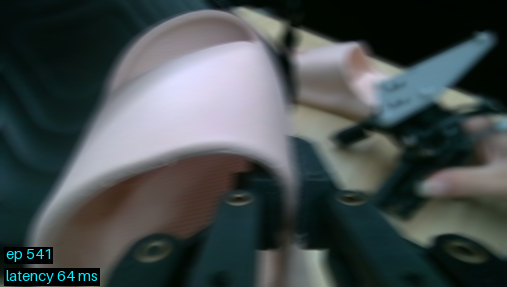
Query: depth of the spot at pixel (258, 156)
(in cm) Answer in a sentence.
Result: The camera sees the spot at pixel (258, 156) at a depth of 7.9 centimeters.
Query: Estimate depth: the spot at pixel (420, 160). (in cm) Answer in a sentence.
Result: The camera sees the spot at pixel (420, 160) at a depth of 23.2 centimeters.
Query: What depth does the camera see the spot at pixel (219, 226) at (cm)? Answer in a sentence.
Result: The picture puts the spot at pixel (219, 226) at a depth of 6.1 centimeters.
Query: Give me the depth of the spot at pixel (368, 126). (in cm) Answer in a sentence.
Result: From where the picture was taken, the spot at pixel (368, 126) is about 30.4 centimeters away.
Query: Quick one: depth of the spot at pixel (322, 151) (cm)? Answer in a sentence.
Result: From where the picture was taken, the spot at pixel (322, 151) is about 33.6 centimeters away.
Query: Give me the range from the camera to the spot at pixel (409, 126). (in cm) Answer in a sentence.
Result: The picture puts the spot at pixel (409, 126) at a depth of 22.9 centimeters.
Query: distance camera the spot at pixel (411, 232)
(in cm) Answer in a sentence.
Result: The scene depth at the spot at pixel (411, 232) is 26.5 centimeters.
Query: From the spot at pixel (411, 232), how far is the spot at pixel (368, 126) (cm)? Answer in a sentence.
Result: The spot at pixel (368, 126) lies at a distance from the spot at pixel (411, 232) of about 12.2 centimeters.
